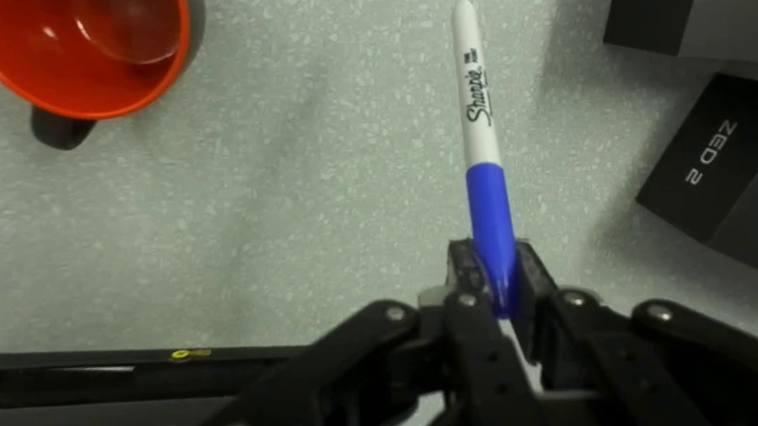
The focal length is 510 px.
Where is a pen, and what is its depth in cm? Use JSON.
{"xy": [486, 184], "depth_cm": 17.0}
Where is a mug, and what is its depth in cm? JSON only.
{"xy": [82, 28], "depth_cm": 28.1}
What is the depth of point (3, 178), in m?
0.31
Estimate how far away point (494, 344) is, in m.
0.10
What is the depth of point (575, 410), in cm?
9.2
